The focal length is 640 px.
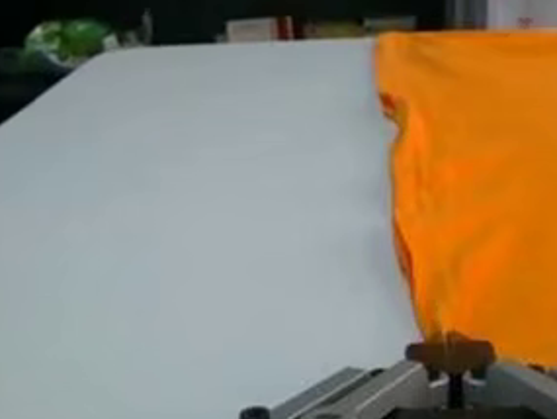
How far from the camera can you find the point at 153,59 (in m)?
0.619

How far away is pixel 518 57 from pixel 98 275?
1.194ft

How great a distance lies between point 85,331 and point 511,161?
22.9 cm

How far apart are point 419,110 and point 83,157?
0.213 m

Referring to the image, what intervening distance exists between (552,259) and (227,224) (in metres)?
0.158

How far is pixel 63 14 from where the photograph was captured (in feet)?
6.407

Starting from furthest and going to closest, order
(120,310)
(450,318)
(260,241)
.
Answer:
(260,241)
(120,310)
(450,318)

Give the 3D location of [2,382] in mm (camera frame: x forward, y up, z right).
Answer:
(252, -61, -95)

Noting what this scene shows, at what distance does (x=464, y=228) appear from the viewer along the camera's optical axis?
11.41 inches

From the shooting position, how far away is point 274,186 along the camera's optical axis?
36.0cm

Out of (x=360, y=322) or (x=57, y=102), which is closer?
(x=360, y=322)

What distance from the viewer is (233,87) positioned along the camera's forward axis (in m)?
0.526

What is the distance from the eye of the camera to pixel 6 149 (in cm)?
46.0

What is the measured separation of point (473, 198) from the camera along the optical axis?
0.313m

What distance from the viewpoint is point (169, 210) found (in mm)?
353

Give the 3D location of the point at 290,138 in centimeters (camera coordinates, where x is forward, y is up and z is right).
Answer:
(42.1, 4.6, 0.9)

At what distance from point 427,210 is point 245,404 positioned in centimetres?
13.5

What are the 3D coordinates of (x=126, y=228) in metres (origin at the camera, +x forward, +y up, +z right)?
(0.341, -0.009, -0.073)

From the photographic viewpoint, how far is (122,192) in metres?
0.380

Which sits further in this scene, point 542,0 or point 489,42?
point 542,0

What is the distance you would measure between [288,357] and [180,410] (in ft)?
0.130

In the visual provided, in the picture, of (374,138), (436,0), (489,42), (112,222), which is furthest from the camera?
(436,0)

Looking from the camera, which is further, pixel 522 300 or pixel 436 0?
pixel 436 0
